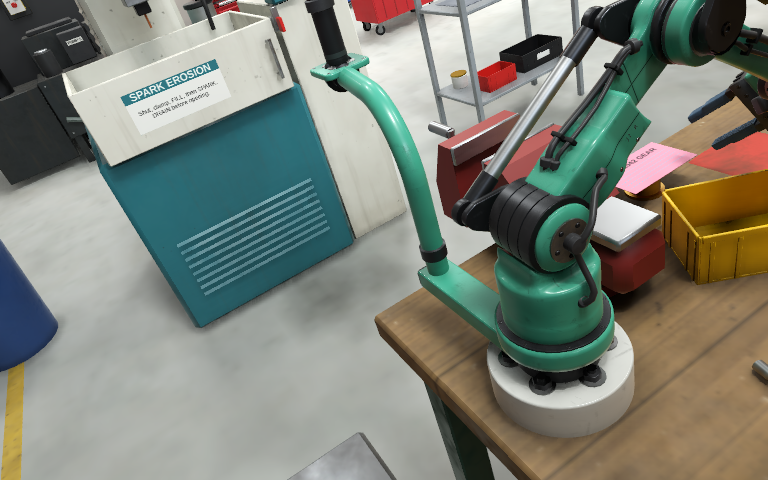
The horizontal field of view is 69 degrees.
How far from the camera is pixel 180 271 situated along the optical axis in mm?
2220

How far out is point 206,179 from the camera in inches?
83.98

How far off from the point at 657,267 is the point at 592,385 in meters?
0.18

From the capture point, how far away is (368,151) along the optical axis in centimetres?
248.8

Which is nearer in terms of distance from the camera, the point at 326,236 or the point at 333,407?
the point at 333,407

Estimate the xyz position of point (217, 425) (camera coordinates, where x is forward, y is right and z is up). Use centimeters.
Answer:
(190.4, -56.9, -63.4)

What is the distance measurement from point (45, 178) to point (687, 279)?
5.21 metres

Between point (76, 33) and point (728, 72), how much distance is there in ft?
15.06

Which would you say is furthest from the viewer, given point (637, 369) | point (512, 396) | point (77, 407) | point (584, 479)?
point (77, 407)

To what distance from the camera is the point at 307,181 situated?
2.34 metres

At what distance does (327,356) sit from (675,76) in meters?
2.56

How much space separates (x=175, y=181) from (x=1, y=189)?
3.70 metres

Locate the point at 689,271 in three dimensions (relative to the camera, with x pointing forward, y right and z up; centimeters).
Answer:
(66.6, 36.6, -3.8)

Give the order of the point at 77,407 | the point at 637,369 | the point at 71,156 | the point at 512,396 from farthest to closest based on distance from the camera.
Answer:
the point at 71,156
the point at 77,407
the point at 637,369
the point at 512,396

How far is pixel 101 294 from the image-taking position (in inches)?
112.20

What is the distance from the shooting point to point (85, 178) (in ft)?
14.55

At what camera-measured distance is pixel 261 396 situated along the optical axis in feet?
6.44

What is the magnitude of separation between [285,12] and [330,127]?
48.3cm

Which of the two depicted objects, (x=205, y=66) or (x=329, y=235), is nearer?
(x=205, y=66)

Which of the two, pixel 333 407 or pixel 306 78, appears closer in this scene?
pixel 333 407

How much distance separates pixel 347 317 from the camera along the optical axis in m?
2.19

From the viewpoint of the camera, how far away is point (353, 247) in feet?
8.49

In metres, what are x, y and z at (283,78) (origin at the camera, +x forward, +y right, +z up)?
(2.083, -0.376, 0.604)
